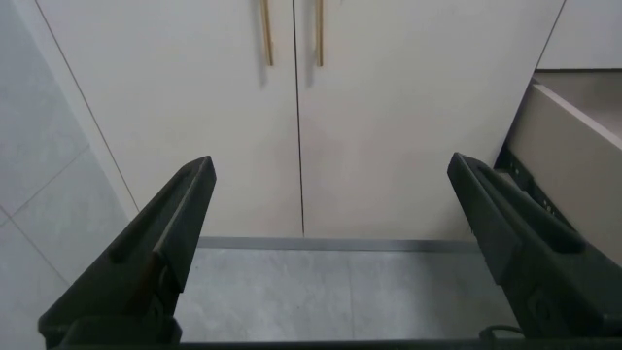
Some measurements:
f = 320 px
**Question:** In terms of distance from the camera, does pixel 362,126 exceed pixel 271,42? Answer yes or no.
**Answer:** yes

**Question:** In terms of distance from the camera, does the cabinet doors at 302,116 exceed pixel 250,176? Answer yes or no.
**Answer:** no

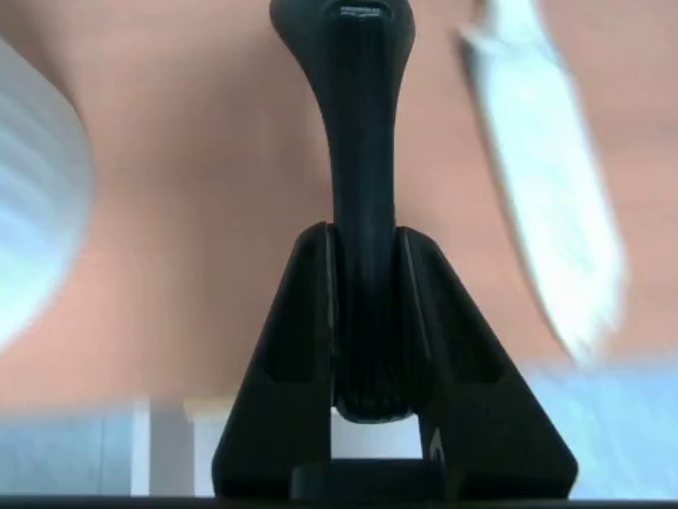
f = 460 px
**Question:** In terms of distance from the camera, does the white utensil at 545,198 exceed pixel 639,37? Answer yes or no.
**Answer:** no

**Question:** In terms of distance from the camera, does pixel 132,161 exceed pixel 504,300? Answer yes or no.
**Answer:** yes

